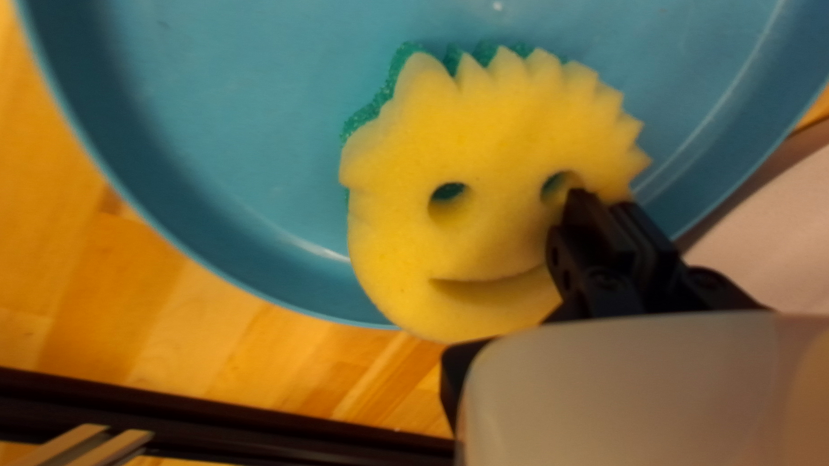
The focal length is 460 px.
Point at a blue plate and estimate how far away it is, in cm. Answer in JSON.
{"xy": [216, 155], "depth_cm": 15.4}
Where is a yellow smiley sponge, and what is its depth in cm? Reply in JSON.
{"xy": [483, 216], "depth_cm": 14.5}
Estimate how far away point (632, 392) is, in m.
0.066
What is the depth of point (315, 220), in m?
0.177
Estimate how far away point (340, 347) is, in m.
0.231
